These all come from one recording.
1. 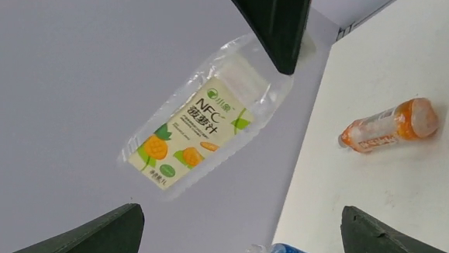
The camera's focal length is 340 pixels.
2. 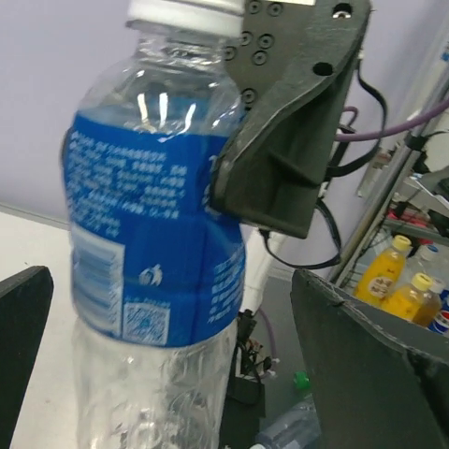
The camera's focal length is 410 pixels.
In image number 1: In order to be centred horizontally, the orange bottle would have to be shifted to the left.
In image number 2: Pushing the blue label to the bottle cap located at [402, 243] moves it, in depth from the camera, farther
